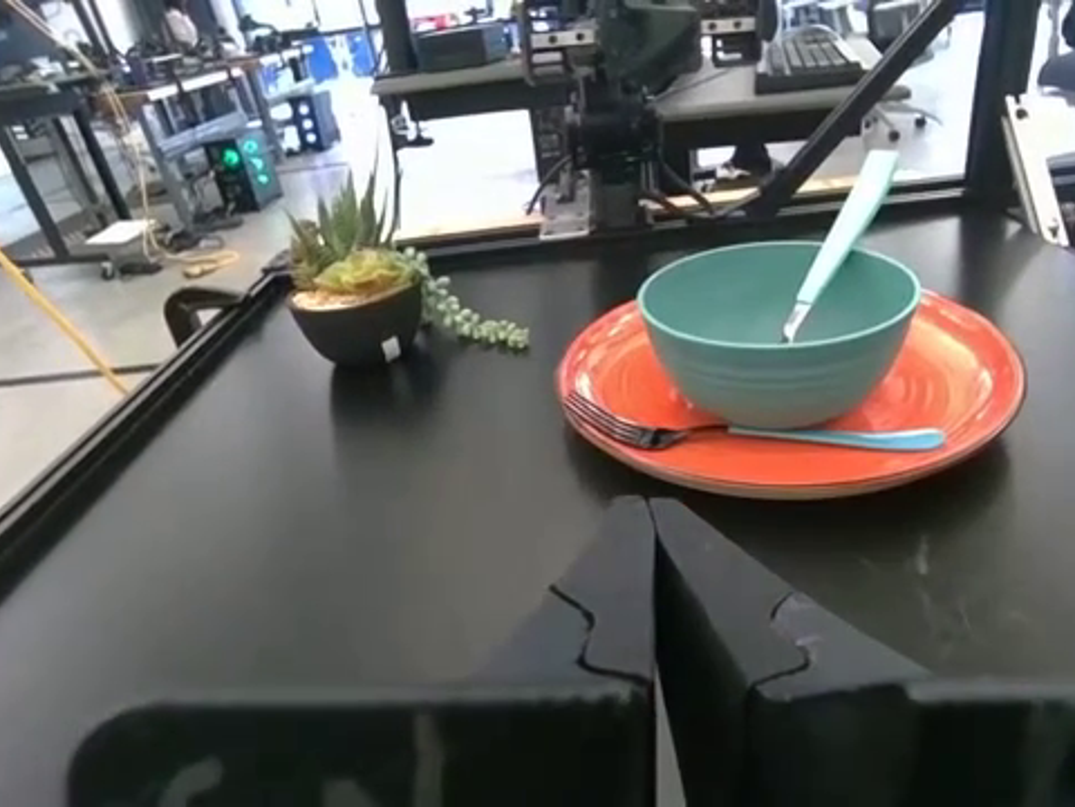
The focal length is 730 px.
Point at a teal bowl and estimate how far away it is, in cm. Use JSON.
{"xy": [717, 301], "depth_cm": 46.6}
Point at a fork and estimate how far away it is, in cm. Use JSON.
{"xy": [652, 438], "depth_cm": 40.4}
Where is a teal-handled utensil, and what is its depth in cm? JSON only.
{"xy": [881, 164], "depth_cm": 44.6}
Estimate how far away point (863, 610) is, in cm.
30.5
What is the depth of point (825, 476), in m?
0.349
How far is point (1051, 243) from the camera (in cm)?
60.9
